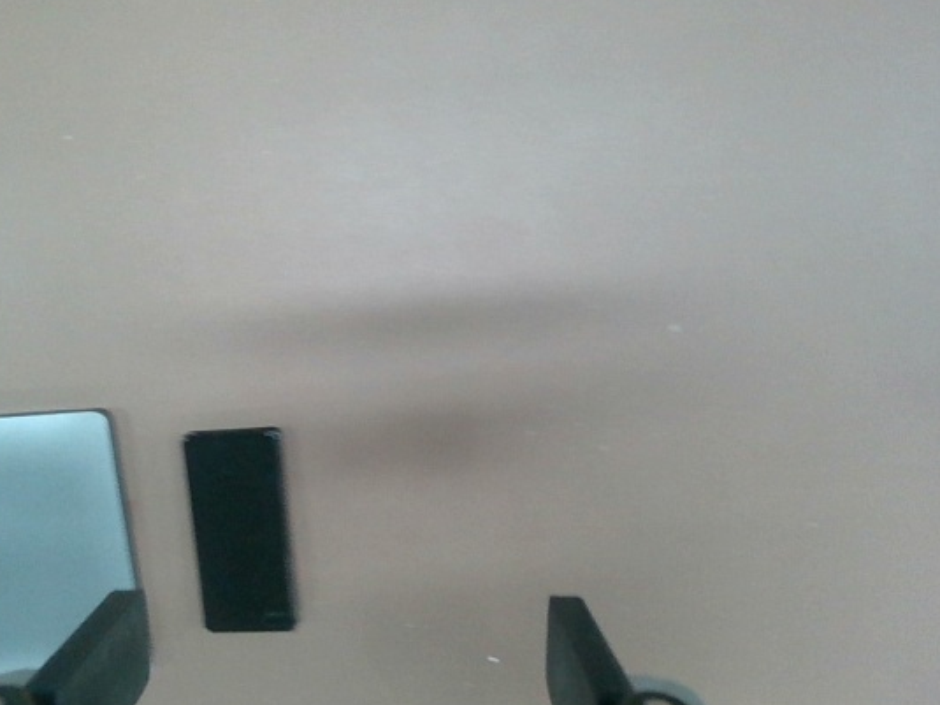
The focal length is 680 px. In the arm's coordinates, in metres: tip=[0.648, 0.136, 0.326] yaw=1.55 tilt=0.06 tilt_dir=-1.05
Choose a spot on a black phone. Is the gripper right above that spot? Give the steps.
Black phone: at (238, 491)
Going straight down, the gripper lands at: (404, 378)
Error right in the picture ≈ -0.123 m
Error up in the picture ≈ -0.083 m
Picture right, in the arm's axes = (cos(yaw), sin(yaw)) = (cos(1.55), sin(1.55)) = (0.021, 1.000)
Picture up, in the arm's axes = (-sin(yaw), cos(yaw)) = (-1.000, 0.021)
Move = error right × picture right + error up × picture up = -0.123 × (0.021, 1.000) + (-0.083) × (-1.000, 0.021) = (0.080, -0.125) m
New position = tip + move = (0.648, 0.136) + (0.080, -0.125) = (0.728, 0.011) m
Length of the move = √(0.080² + (-0.125)²) = 0.148 m
Lined up (within 0.02 m)? 0.148 ≥ 0.02, so no
